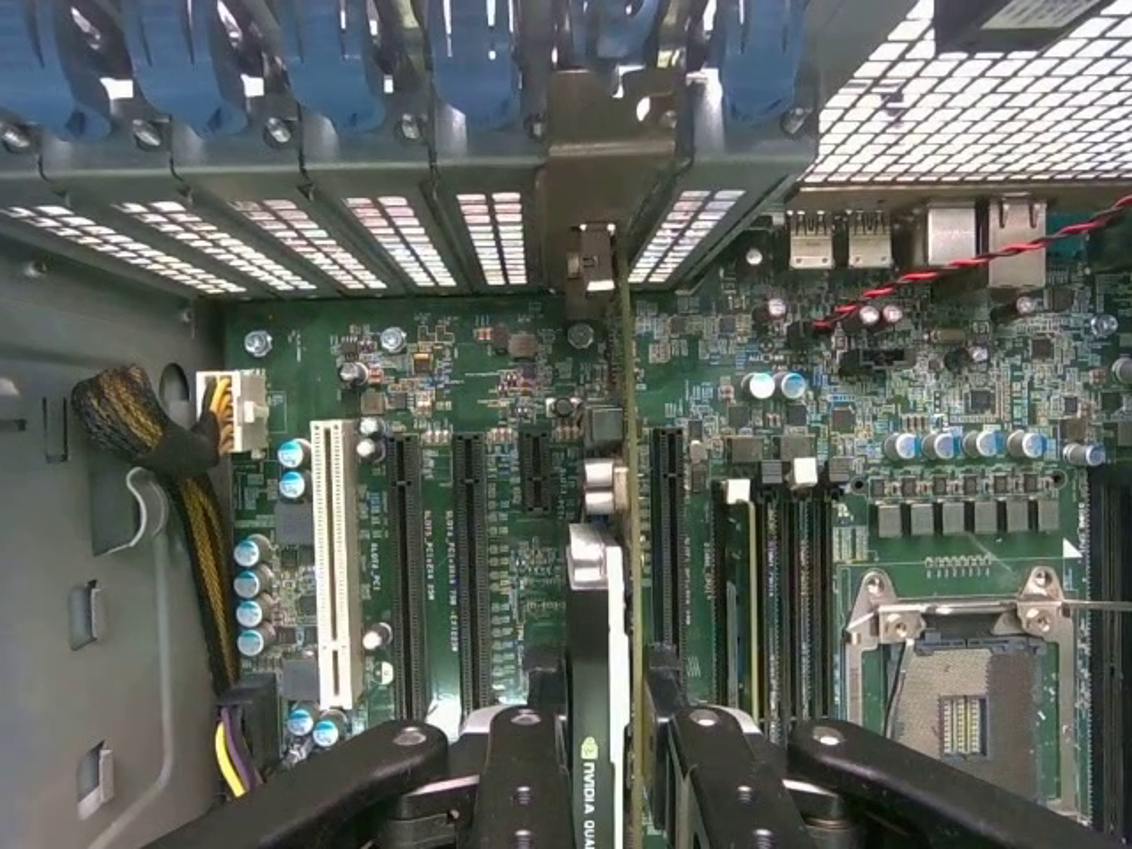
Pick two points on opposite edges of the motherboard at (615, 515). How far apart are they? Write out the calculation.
Actual span ≈ 27.6 cm
Opposite edges: (234, 502), (1088, 532)
Span in the image = √((1088 − 234)² + (532 − 502)²) = 855 px
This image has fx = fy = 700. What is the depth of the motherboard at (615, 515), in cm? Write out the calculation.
Distance = focal length × actual span ÷ span in the image = 700 × 27.6 ÷ 855 = 22.6 cm
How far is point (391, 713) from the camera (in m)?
0.218
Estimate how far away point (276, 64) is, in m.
0.105
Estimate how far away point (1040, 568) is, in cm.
22.5
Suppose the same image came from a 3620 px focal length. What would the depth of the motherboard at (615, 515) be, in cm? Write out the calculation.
Distance = focal length × actual span ÷ span in the image = 3620 × 27.6 ÷ 855 = 116.9 cm
